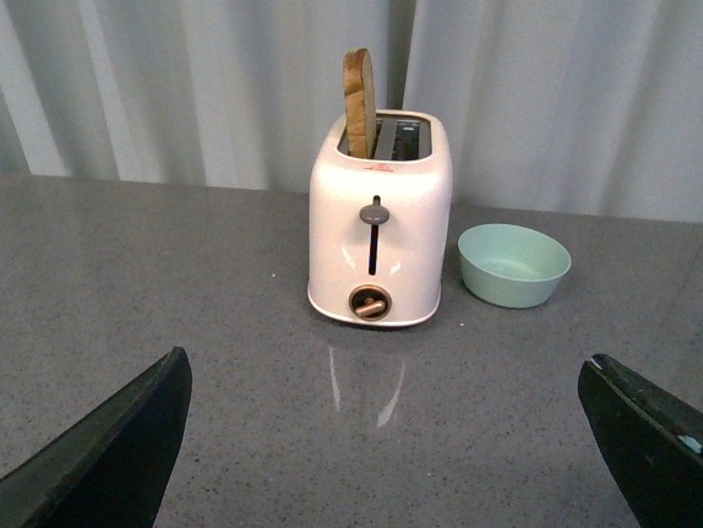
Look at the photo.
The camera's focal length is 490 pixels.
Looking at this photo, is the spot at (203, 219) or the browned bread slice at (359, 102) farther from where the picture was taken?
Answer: spot at (203, 219)
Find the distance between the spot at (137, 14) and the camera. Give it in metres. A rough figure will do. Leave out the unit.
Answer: 0.66
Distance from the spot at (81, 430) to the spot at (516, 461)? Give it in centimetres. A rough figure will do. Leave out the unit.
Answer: 35
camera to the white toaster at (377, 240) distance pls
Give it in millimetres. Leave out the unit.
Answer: 417
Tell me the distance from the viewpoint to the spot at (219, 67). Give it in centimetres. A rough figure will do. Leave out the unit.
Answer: 67
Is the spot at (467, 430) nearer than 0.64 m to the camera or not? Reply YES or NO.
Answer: YES
